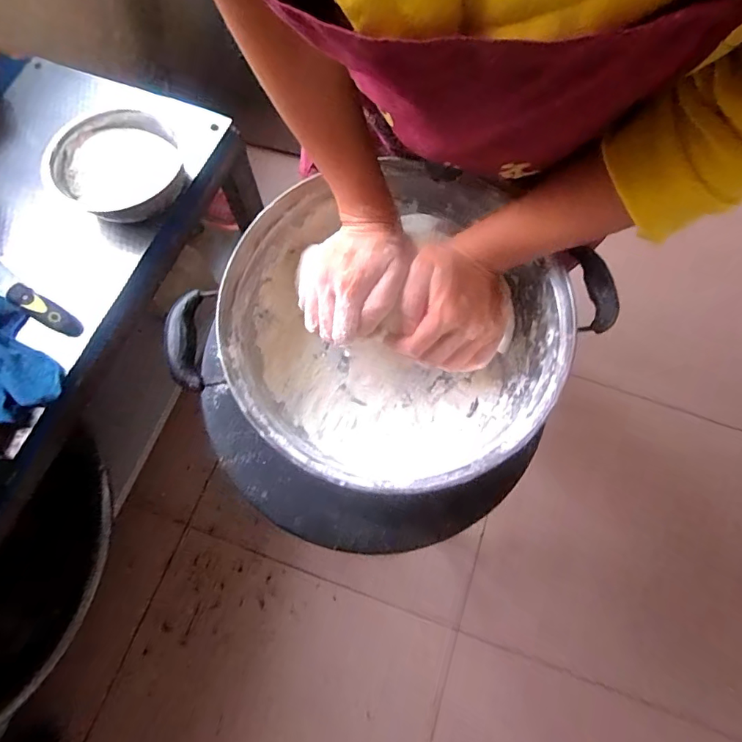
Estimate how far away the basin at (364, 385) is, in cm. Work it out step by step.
Opposite edges: (216, 324), (577, 326)
True size ≈ 31.0 cm
Size in pixels = √((577 - 216)² + (326 - 324)²) = 361 px
Focal length ≈ 490 px
Distance = focal length · true size / size in pixels = 490 · 31.0 / 361 = 42.1 cm
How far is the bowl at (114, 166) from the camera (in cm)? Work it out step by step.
Opposite edges: (41, 174), (187, 174)
True size ≈ 21.2 cm
Size in pixels = 187 - 41 = 146 px
Distance = focal length · true size / size in pixels = 490 · 21.2 / 146 = 71.2 cm
